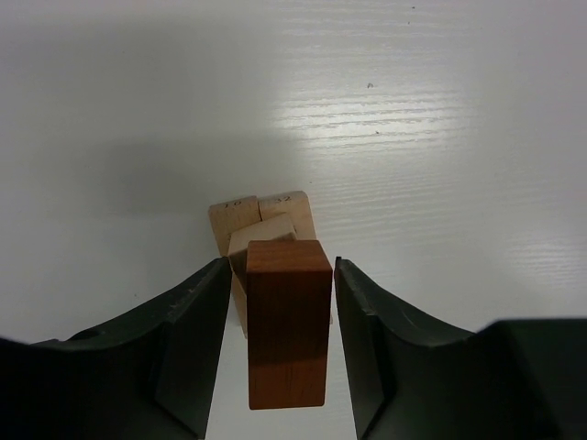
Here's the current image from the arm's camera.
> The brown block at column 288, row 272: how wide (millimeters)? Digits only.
29
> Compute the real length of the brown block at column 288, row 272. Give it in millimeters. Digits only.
63
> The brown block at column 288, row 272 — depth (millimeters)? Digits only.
122
